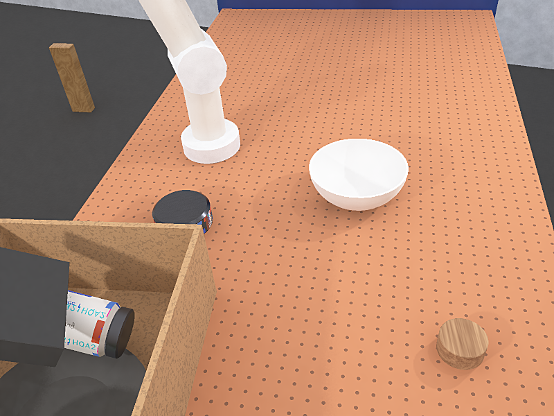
Q1. How far apart are the can at (183,209) and the bowl at (358,173) in real space, point to point?
A) 2275 mm
B) 1134 mm
C) 566 mm
D) 282 mm
A1. D) 282 mm

Q2. the can at (183,209) vs the cylinder at (462,344), which is further away
A) the can
B) the cylinder
A2. A) the can

Q3. From the camera, how far is pixel (363,283)?
A) 1247 mm
B) 679 mm
C) 2292 mm
A3. B) 679 mm

Q4. Can you tell how far the bowl at (358,173) is from the camera?
A) 838 mm
B) 1547 mm
C) 246 mm
D) 454 mm
A4. A) 838 mm

Q5. what depth is pixel (115,261) at
A) 362 mm
B) 657 mm
A5. B) 657 mm

Q6. Which is the more faraway one, pixel (124,135) or pixel (74,374)?
A) pixel (74,374)
B) pixel (124,135)
A6. B) pixel (124,135)

Q7. Compared to pixel (128,259), how much farther from the lens is pixel (170,45)?
A) 127 mm
B) 61 mm
A7. A) 127 mm

Q8. Tell me the distance from the camera to pixel (40,344).
A) 487 mm
B) 79 mm
C) 145 mm
D) 266 mm
A8. A) 487 mm

